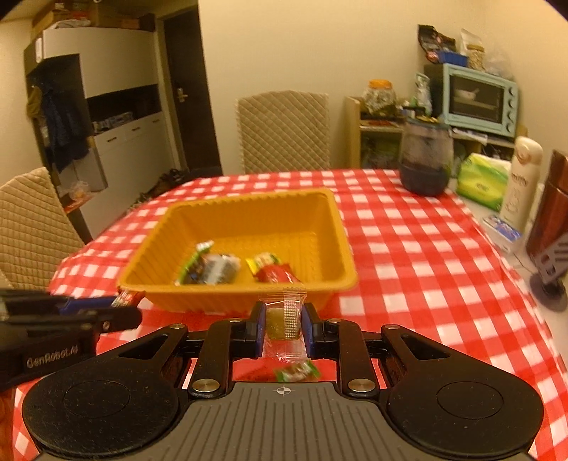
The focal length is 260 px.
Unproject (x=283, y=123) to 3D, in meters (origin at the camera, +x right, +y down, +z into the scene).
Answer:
(-0.002, -0.562, 1.141)

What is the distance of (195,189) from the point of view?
2.160ft

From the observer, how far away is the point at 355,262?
14.37 inches

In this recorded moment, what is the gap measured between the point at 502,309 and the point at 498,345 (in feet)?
0.209

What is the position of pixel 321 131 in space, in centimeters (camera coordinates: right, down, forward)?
(17.6, -52.6, 114.3)

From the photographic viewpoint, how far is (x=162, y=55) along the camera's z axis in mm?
2333

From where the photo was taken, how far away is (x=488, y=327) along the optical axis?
0.781 feet

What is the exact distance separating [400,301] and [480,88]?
1.235 metres

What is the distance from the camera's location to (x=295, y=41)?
1.078m

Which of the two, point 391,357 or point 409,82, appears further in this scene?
point 409,82

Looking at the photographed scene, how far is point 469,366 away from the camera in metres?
0.055

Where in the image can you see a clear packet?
(284, 319)

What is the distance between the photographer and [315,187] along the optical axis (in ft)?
1.958

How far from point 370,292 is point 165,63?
346.7 cm

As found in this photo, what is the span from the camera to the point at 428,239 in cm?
39.0

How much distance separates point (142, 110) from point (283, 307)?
10.556 feet

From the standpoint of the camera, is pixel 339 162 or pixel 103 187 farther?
pixel 103 187

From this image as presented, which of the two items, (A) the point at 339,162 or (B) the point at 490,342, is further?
(A) the point at 339,162
